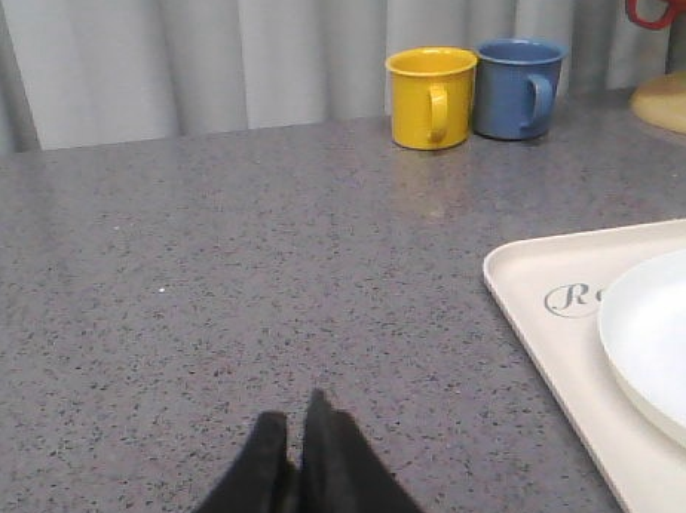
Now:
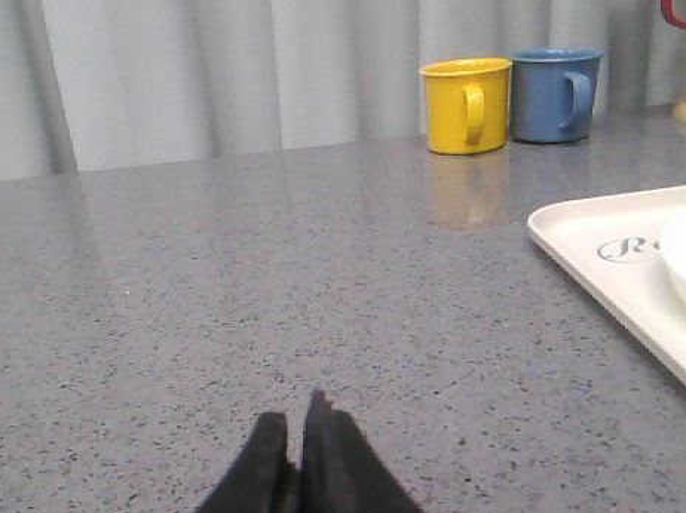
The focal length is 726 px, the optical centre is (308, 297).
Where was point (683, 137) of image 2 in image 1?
[637, 137]
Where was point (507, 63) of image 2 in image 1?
[472, 59]
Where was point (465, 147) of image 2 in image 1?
[428, 144]
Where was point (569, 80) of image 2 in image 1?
[531, 84]
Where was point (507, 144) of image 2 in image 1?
[469, 139]
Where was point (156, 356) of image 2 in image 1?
[138, 420]
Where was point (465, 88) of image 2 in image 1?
[430, 89]
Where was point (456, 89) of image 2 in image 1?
[421, 89]
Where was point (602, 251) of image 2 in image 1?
[548, 300]
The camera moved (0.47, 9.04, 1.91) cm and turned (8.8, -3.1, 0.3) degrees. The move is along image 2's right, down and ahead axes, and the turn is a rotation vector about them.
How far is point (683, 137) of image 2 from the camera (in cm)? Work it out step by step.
Same point in image 1: (637, 137)
Lens distortion: small
Without the rotation = (637, 137) rotated by (-8.8, 3.1, -0.3) degrees = (677, 247)
Disparity in y = 247 - 137 = 110 px
Pixels from centre = 247 - 297 = -50 px
Depth = (focal length * move down - pixels from centre * move ahead) / disparity = (726 * 9.04 - (-50) * 1.91) / 110 = (6563.04 - (-95.5)) / 110 = 6658.54 / 110 = 60.5 cm
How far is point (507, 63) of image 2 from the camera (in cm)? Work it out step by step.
Same point in image 1: (472, 59)
Lens distortion: small
Without the rotation = (472, 59) rotated by (-8.8, 3.1, -0.3) degrees = (506, 174)
Disparity in y = 174 - 63 = 111 px
Pixels from centre = 174 - 297 = -123 px
Depth = (focal length * move down - pixels from centre * move ahead) / disparity = (726 * 9.04 - (-123) * 1.91) / 111 = (6563.04 - (-234.93)) / 111 = 6797.97 / 111 = 61.2 cm
